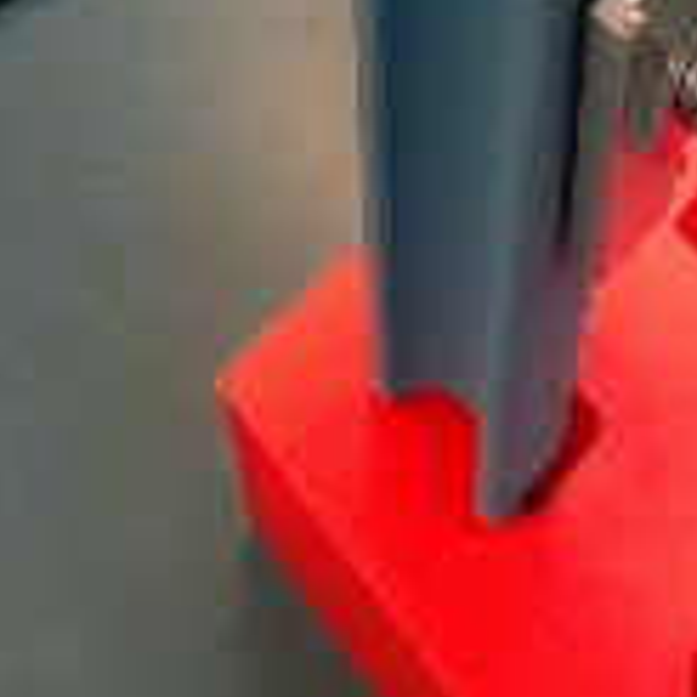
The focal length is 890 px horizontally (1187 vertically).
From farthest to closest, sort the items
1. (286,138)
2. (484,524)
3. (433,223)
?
(286,138)
(484,524)
(433,223)

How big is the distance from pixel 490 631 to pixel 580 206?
7.3cm

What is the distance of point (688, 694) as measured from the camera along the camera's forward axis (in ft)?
0.527

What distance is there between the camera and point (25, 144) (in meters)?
0.313

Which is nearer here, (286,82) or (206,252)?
(206,252)

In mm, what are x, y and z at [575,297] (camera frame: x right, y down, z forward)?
(39, -7, 147)

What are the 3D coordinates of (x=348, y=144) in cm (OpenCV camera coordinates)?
(0.1, -5.3, 30.3)

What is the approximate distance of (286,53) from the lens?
0.327 meters

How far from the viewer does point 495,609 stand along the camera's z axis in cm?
17.2

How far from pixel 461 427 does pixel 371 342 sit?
2.5 cm

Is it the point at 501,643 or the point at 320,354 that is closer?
the point at 501,643

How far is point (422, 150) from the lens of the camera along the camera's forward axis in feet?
0.486

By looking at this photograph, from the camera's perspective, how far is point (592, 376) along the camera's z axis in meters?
0.194

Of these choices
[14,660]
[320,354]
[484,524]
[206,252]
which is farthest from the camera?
[206,252]

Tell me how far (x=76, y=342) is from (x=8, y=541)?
4.9 centimetres

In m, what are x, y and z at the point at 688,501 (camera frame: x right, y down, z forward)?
(0.071, 0.024, 0.178)

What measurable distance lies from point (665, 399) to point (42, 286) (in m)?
0.190

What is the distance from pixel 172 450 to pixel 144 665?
0.046 metres

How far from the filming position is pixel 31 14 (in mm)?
346

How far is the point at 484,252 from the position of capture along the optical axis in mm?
152

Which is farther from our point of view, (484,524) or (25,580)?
(25,580)

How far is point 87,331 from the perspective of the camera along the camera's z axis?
0.902 feet

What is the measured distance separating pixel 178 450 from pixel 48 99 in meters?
0.125
